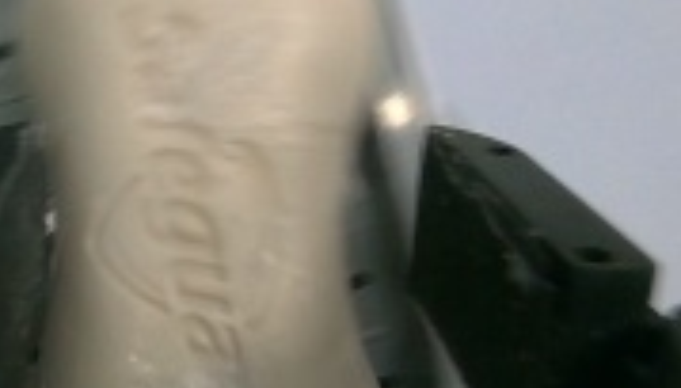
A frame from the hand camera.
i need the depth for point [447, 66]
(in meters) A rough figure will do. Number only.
0.20
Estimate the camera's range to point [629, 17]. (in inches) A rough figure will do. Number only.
9
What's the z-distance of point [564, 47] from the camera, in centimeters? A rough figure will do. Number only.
21
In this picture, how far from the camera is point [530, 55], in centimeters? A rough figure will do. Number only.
21
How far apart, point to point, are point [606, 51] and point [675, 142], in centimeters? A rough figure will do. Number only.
3
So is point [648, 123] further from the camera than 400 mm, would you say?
nope
